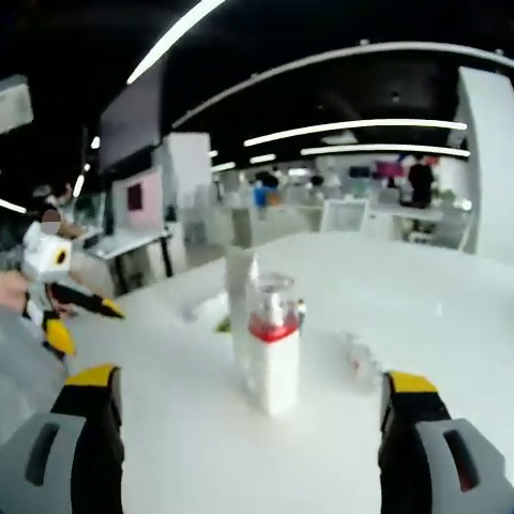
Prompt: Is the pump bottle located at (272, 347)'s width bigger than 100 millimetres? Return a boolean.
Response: false

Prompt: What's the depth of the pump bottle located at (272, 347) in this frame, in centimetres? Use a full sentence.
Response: In camera coordinates, the pump bottle located at (272, 347) has a depth of 19.2 centimetres.

